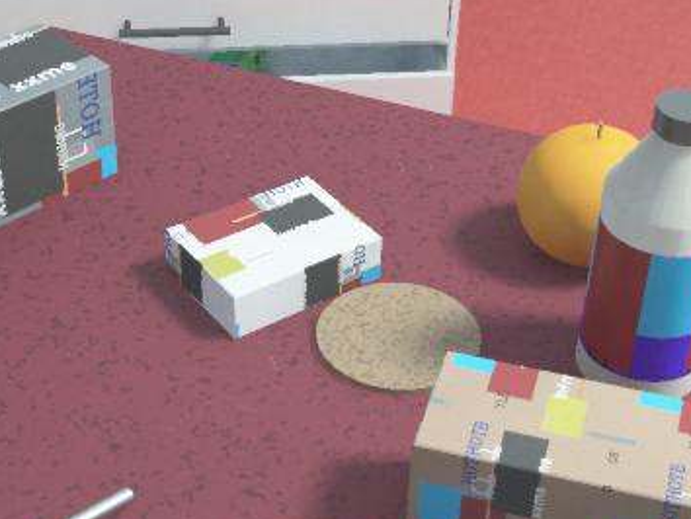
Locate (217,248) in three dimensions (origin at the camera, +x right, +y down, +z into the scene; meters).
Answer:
(-0.069, -0.006, 0.814)

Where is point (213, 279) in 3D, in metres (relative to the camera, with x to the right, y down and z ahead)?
(-0.069, 0.011, 0.795)

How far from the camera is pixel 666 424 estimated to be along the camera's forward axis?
2.150ft

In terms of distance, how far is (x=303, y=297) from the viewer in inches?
32.04

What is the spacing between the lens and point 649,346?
746mm

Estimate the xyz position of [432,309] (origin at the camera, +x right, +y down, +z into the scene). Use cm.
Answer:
(4.7, 2.7, 81.8)

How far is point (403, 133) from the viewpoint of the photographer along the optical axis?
964 mm

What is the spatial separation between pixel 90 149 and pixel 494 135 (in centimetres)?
25.7

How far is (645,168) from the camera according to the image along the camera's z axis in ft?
2.321

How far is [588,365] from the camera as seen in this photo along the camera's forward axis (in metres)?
0.777

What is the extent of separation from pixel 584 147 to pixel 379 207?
13.8cm

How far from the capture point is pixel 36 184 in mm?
875

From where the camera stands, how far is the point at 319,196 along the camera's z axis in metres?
0.856

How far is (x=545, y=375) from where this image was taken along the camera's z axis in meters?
0.678
